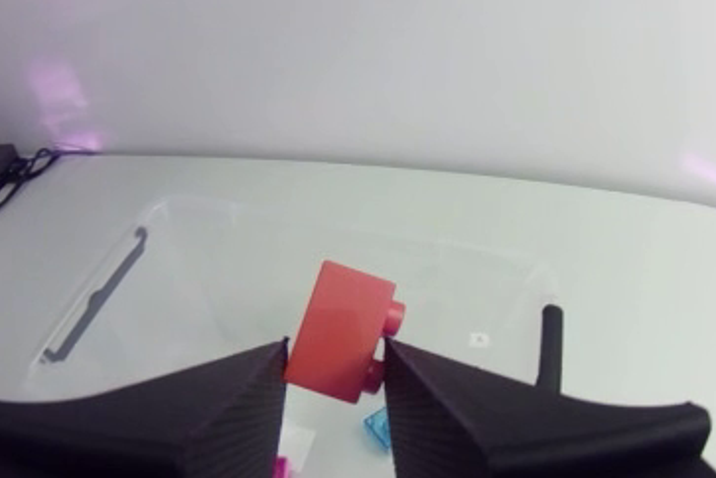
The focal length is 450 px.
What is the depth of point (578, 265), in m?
0.461
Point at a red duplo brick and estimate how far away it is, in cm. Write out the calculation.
Location: (342, 324)
Edges: (325, 396), (368, 273)
Size in pixels = sqrt((368 - 325)^2 + (396 - 273)^2) = 130 px
True size ≈ 3.3 cm
Distance = focal length * true size / size in pixels = 450 * 3.3 / 130 = 11.4 cm
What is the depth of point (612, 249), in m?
0.472
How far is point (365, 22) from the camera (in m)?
0.496
